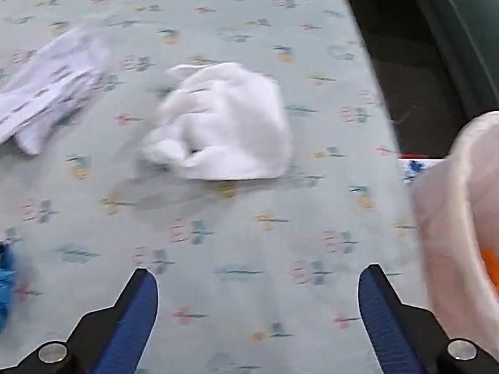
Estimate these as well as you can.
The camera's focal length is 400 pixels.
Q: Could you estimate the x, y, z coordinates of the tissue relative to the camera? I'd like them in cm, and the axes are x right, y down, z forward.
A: (-2.1, -2.8, 25.0)
